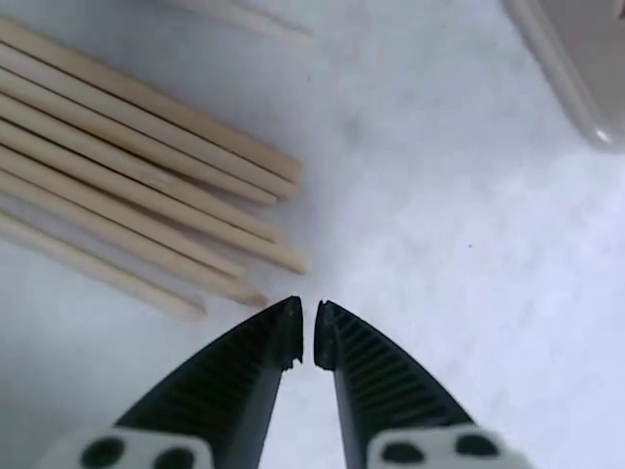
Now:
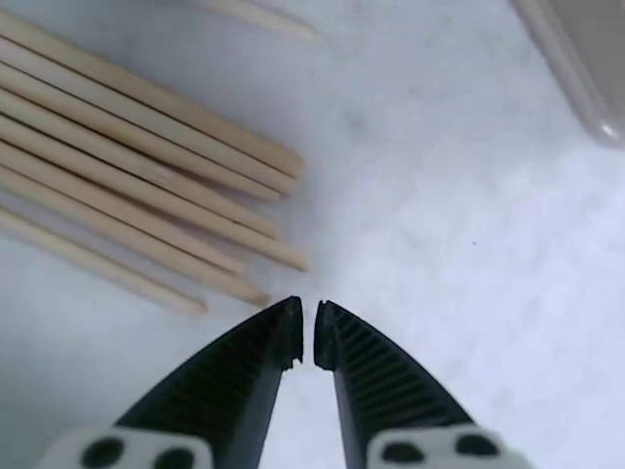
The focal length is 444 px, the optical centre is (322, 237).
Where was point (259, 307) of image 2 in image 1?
[258, 308]
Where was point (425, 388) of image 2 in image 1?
on the gripper
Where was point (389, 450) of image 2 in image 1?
on the gripper
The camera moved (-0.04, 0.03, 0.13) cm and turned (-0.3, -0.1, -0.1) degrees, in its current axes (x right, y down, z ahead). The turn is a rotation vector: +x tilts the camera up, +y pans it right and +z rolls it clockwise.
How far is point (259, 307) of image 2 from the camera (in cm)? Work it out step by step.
Same point in image 1: (258, 308)
Lens distortion: small
Without the rotation = (258, 308) rotated by (0.3, 0.1, 0.1) degrees = (259, 305)
Disparity in y = 305 - 307 = -2 px, too small to triangulate
Depth by eye ≈ 13.9 cm
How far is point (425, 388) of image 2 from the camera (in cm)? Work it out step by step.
Same point in image 1: it moves with the camera, so can't triangulate
Depth by eye ≈ 9.3 cm
